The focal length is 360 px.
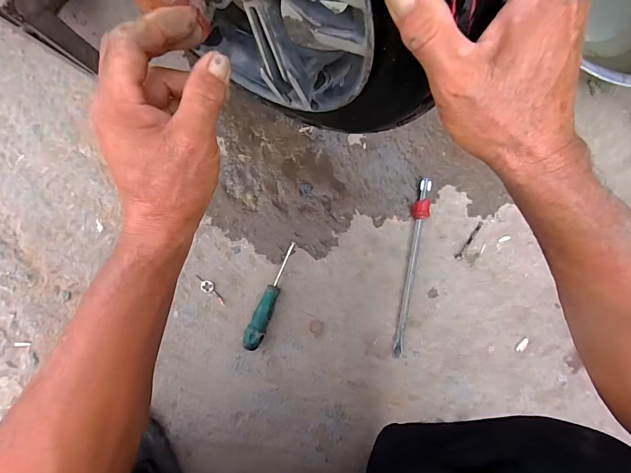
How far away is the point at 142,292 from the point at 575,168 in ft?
0.878

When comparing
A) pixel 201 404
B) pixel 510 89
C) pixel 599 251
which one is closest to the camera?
pixel 510 89

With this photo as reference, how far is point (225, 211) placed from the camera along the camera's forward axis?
538 millimetres

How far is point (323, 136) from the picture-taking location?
0.547 metres

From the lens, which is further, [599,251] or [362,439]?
[362,439]

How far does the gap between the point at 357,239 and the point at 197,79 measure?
0.369 meters

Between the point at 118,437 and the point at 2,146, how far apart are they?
0.524m

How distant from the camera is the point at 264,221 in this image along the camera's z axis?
0.541 metres

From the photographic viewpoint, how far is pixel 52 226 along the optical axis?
53.2cm

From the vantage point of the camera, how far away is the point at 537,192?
201mm

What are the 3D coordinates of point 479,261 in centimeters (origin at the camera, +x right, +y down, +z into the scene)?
(25.7, 3.9, 55.7)

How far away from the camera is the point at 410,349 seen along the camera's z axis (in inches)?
21.56

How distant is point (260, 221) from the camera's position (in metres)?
0.541

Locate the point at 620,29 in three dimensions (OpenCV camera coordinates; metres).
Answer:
(0.466, -0.317, 0.544)

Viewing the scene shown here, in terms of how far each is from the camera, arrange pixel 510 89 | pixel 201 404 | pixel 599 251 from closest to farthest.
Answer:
1. pixel 510 89
2. pixel 599 251
3. pixel 201 404

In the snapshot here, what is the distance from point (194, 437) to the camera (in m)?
0.526

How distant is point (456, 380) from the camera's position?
1.810 feet

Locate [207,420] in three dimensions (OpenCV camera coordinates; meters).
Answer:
(-0.159, 0.273, 0.526)

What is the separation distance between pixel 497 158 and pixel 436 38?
2.93 inches

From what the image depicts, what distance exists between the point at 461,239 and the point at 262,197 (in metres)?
0.314

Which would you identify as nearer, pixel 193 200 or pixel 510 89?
pixel 510 89

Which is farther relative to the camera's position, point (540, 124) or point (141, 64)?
point (141, 64)

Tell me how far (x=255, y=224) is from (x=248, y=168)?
87 mm
